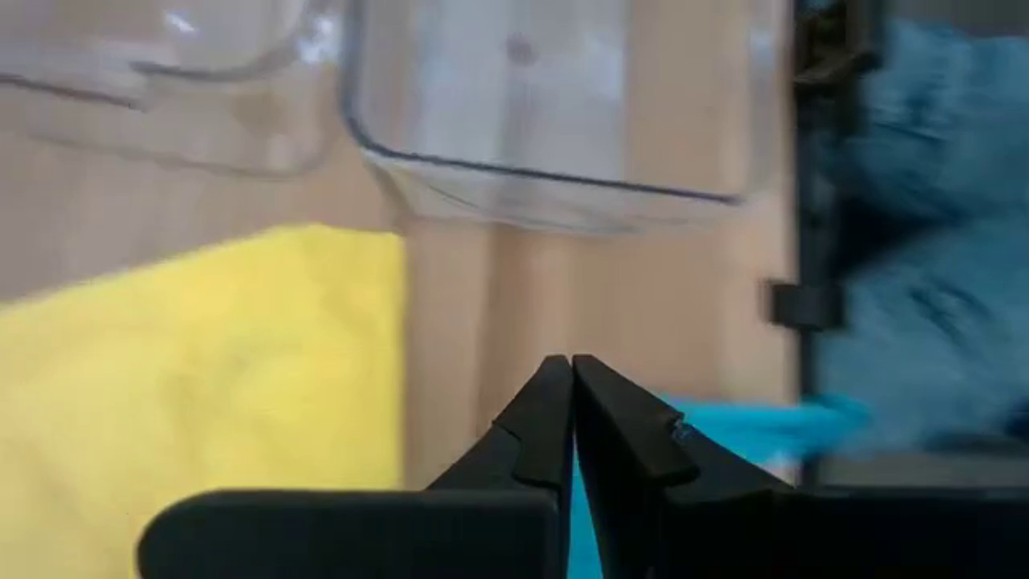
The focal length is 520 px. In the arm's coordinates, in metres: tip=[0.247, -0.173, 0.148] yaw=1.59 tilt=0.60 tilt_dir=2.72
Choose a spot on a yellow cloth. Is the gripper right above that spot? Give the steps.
Yellow cloth: pixel (201, 370)
Where the gripper would land: (449, 389)
Offset right in the picture: about -0.116 m
Offset up in the picture: about 0.008 m
Picture right, in the arm's axes = (cos(yaw), sin(yaw)) = (cos(1.59), sin(1.59)) = (-0.019, 1.000)
Picture up, in the arm's axes = (-sin(yaw), cos(yaw)) = (-1.000, -0.019)
Move = offset right * picture right + offset up * picture up = -0.116 * (-0.019, 1.000) + 0.008 * (-1.000, -0.019) = (-0.006, -0.116) m
Goal = tip + move = (0.247, -0.173) + (-0.006, -0.116) = (0.241, -0.289) m
Distance to move = sqrt((-0.006)^2 + (-0.116)^2) = 0.116 m
Lined up (within 0.02 m)? 0.116 >= 0.02, so no
